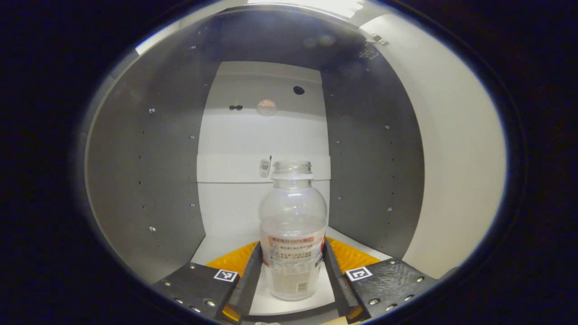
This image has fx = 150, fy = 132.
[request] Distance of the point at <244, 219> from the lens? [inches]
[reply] 13 in
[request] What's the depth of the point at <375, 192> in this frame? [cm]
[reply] 24 cm
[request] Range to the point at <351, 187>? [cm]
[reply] 32 cm
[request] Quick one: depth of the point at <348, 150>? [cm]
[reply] 33 cm
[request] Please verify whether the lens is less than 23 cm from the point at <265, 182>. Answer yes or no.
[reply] no
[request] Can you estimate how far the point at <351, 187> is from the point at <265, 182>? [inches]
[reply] 8 in
